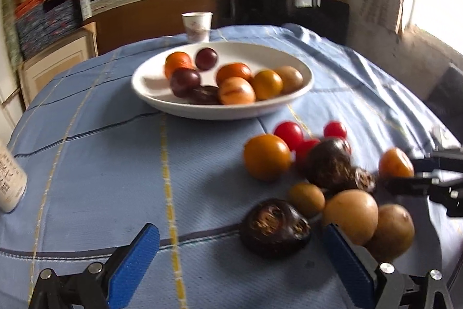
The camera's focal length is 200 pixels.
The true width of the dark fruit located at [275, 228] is 4.2 cm.
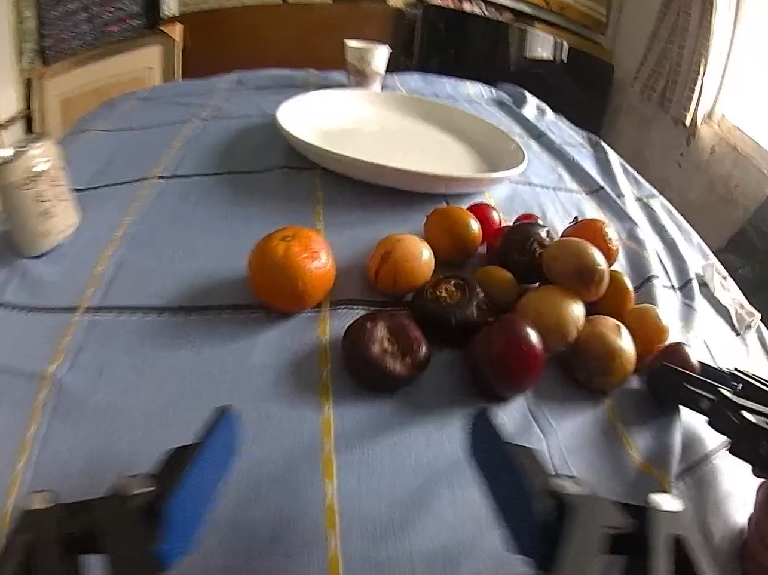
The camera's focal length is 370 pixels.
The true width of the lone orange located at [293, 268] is 4.7 cm.
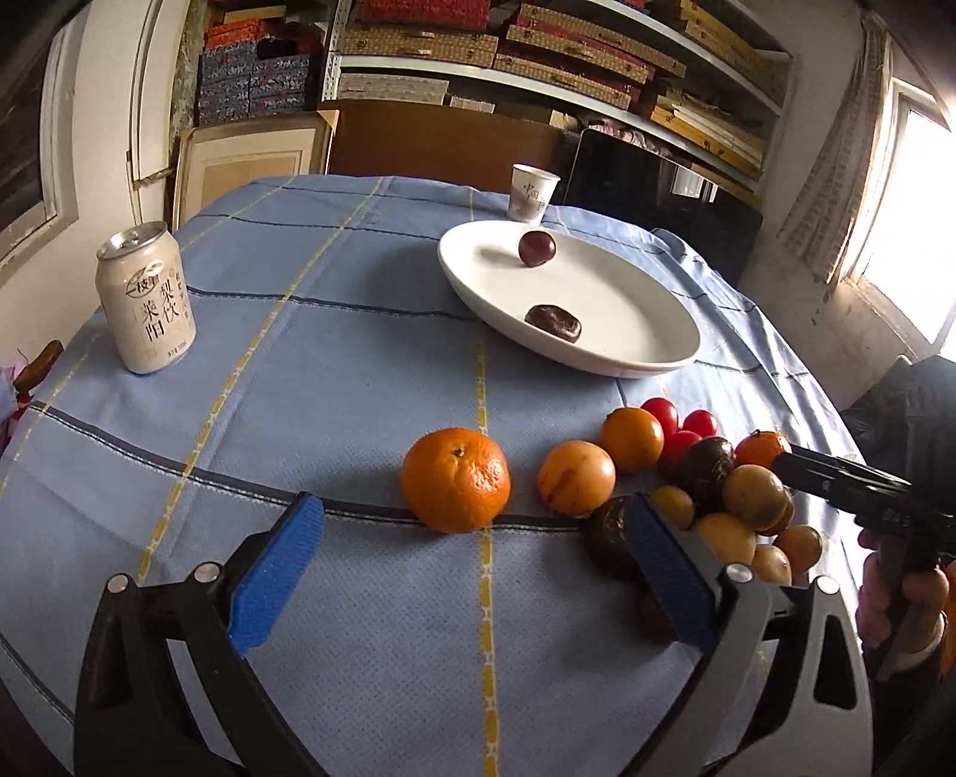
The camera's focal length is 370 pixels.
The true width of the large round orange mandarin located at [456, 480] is 4.6 cm.
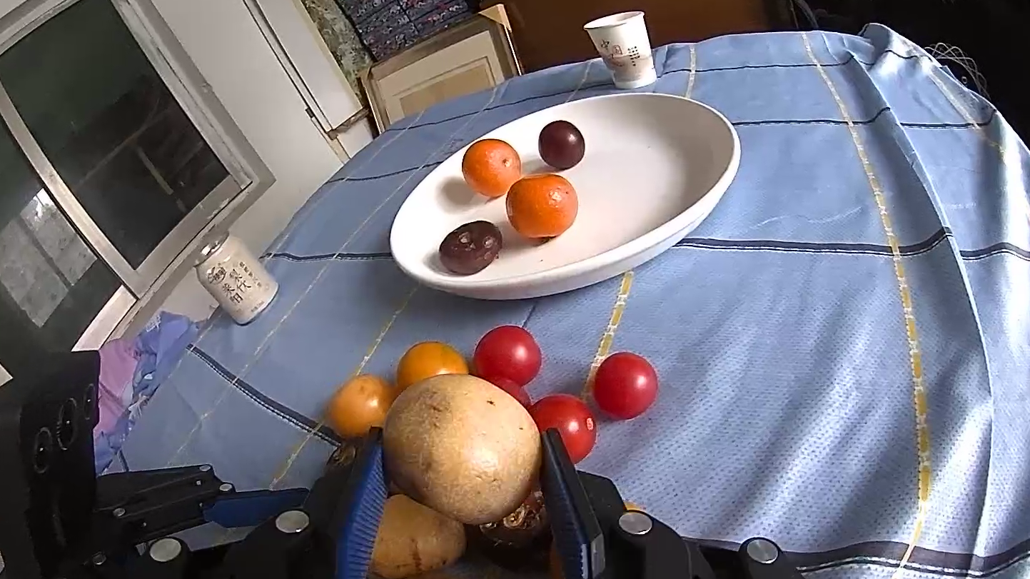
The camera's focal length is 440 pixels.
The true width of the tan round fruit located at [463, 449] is 4.2 cm.
